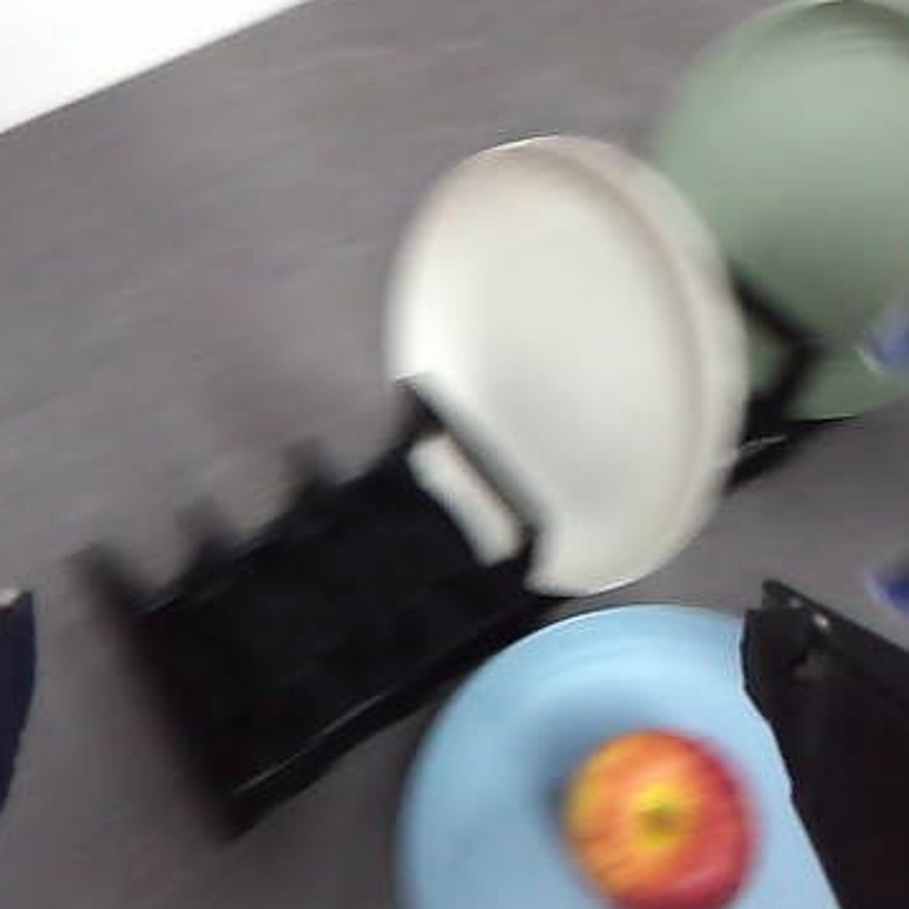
**Question:** Taking the apple at (661, 829) as the fixed target, in which direction, right or left, must the rack at (326, 633) travel within the frame?
**Answer:** right

**Question:** Can you tell me if the plate at (491, 864) is right or left of the apple at (661, 829) in this shot?
**Answer:** left

**Question:** Is the apple at (661, 829) narrow enough to grasp if the fingers open to 90 mm? (yes/no)
**Answer:** Yes.

**Question:** Toward the rack at (326, 633) in the image: is the apple at (661, 829) moved up or down?
**Answer:** up

**Question:** Measured from the plate at (491, 864), is the rack at (326, 633) up or down in the camera frame?
**Answer:** up

